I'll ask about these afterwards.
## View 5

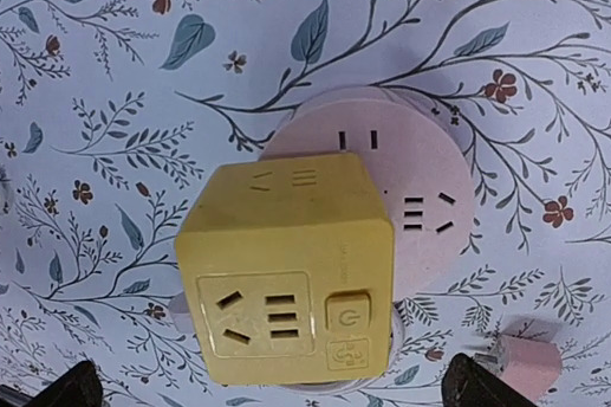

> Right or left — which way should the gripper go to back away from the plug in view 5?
left
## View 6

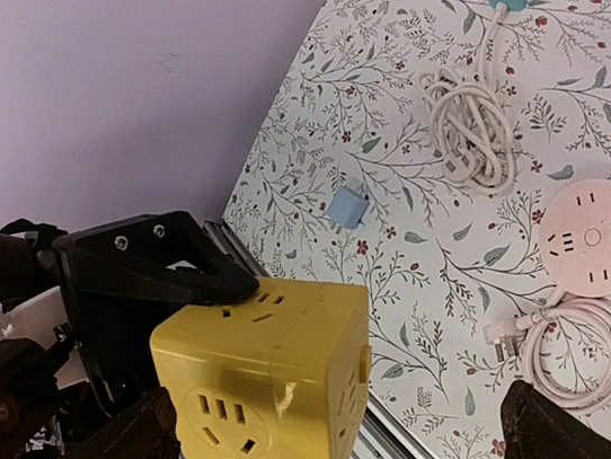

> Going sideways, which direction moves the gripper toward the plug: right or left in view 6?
right
